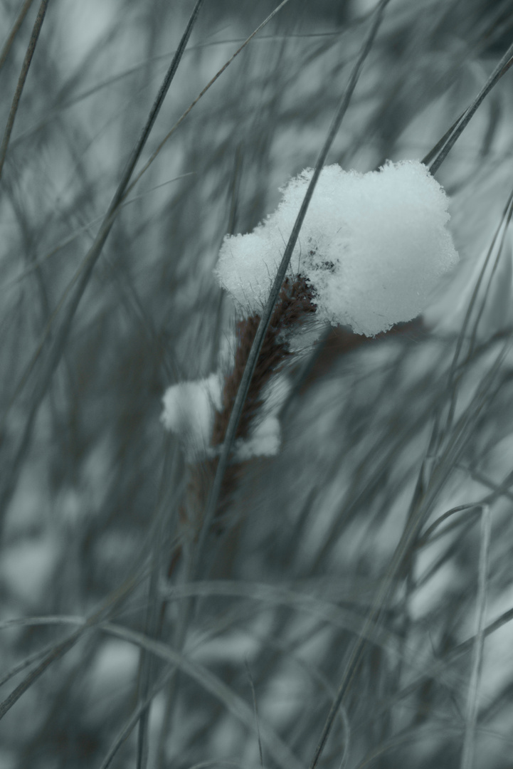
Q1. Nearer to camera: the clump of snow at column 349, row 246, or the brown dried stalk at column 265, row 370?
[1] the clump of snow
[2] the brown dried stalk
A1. [1] the clump of snow

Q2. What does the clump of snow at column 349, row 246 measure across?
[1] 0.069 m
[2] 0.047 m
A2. [2] 0.047 m

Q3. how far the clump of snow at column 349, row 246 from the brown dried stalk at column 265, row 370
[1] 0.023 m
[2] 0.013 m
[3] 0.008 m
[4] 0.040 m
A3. [4] 0.040 m

